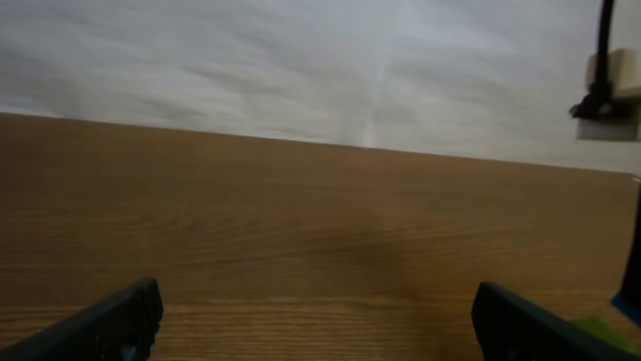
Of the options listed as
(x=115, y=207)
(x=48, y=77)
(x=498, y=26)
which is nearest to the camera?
(x=115, y=207)

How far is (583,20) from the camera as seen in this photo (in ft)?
2.05

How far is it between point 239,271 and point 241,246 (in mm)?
37

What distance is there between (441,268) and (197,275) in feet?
0.91

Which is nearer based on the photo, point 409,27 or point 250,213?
point 250,213

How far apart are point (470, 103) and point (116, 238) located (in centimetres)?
67.0

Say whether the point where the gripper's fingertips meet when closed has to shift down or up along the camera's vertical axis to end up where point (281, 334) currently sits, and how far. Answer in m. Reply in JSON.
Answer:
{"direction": "down", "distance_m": 0.096}

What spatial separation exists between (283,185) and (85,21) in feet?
1.28

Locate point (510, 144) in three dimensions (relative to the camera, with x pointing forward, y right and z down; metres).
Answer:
(0.748, 0.457, -0.084)

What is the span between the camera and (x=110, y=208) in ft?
1.25

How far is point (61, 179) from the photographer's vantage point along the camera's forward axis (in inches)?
16.11

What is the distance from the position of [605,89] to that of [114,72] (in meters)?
0.62

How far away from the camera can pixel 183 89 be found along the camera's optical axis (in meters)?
0.56

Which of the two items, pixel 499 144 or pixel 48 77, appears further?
pixel 499 144

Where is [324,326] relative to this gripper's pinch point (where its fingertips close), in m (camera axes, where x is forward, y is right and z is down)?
(0.196, 0.009, 0.095)

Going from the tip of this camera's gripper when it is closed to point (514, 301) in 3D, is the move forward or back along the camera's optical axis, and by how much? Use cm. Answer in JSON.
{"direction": "back", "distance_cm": 1.8}

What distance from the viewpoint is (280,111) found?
61.5 centimetres

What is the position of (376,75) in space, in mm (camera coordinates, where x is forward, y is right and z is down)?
(611, 118, -199)

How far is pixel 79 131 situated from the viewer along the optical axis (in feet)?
1.72

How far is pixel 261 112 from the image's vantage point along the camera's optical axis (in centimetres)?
60.9

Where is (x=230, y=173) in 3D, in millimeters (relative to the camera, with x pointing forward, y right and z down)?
(496, -126, -11)

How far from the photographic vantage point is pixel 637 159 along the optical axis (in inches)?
33.24

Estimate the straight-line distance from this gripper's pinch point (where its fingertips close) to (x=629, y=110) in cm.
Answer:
22.1

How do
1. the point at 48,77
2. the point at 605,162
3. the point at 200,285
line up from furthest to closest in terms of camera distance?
the point at 605,162
the point at 48,77
the point at 200,285

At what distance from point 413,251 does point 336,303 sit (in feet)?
0.47

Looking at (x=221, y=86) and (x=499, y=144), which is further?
(x=499, y=144)

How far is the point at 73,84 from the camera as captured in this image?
530 mm
